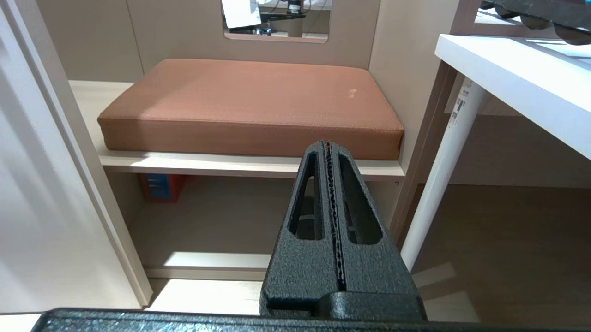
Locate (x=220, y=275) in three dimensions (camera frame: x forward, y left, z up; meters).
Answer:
(0.878, 0.221, -0.321)

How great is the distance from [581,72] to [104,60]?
1.226 m

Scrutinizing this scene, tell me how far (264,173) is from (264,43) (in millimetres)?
527

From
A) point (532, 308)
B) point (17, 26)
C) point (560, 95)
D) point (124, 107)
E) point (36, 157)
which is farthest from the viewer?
point (532, 308)

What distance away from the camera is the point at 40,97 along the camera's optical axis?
46.3 cm

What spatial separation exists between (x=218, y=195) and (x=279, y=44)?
0.578m

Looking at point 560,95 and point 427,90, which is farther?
point 427,90

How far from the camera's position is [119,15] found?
3.053 feet

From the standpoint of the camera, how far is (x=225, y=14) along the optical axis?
0.936 meters

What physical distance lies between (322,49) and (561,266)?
1117 mm

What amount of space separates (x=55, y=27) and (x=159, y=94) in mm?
545

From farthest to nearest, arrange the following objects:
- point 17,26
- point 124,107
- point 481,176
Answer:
point 481,176 → point 124,107 → point 17,26

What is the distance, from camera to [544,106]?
0.286m

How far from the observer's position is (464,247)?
1044mm

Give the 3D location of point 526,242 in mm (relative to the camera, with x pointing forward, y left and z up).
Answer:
(1084, -859, -280)

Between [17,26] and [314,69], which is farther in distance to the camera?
[314,69]

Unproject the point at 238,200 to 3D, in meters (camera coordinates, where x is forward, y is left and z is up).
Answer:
(1.093, 0.211, -0.124)

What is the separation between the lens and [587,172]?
133.1 centimetres

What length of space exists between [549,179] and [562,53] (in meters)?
1.227

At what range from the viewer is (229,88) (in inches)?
31.25

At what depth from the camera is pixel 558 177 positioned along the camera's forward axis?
1.344 m

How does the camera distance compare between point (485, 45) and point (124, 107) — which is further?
point (124, 107)

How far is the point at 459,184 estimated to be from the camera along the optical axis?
1.320 m
